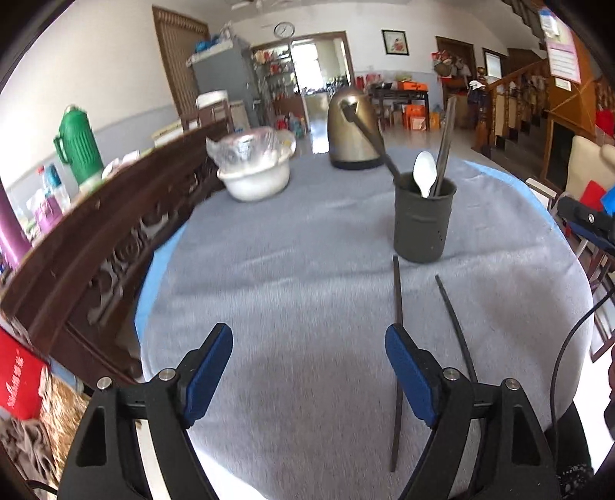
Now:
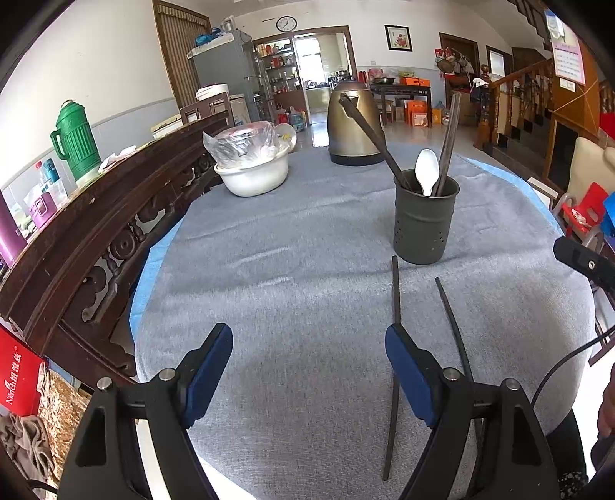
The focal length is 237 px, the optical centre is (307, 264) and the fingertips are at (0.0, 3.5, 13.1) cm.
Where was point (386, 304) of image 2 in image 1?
[388, 301]
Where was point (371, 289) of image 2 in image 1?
[374, 287]
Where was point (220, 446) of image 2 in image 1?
[228, 443]
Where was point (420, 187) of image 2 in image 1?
[418, 189]
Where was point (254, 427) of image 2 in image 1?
[262, 423]
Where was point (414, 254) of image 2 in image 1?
[414, 253]
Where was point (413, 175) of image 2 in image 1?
[412, 177]
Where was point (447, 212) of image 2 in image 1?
[445, 212]
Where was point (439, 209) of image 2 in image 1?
[438, 209]
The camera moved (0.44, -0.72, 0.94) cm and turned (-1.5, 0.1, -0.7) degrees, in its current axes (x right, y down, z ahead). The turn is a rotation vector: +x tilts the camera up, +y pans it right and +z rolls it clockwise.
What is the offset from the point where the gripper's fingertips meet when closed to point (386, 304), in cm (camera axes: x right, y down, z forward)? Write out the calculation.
Match in image 1: (388, 301)
Lens distortion: small
Corrected for the turn = (388, 301) rotated by (1.5, -0.1, 0.7) degrees = (387, 296)
Shift in y = 296 - 304 = -8 px, too small to triangulate
Depth: about 24.9 cm
Right of the camera: about 8.7 cm
Down from the camera: about 4.4 cm
From the fingertips = (right, down, depth) - fingertips = (8.7, 4.4, 24.9) - (0.0, 3.5, 13.1) = (8.7, 0.9, 11.8) cm
Is that point where the fingertips would close? no
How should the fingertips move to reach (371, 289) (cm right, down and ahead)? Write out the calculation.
Match in image 1: (374, 287)
Lens distortion: small
Corrected for the turn = (374, 287) rotated by (1.5, -0.1, 0.7) degrees = (373, 282)
Shift in y = 282 - 289 = -7 px, too small to triangulate
Depth: about 26.7 cm
Right of the camera: about 7.5 cm
Down from the camera: about 2.9 cm
From the fingertips = (right, down, depth) - fingertips = (7.5, 2.9, 26.7) - (0.0, 3.5, 13.1) = (7.5, -0.6, 13.6) cm
Is that point where the fingertips would close? no
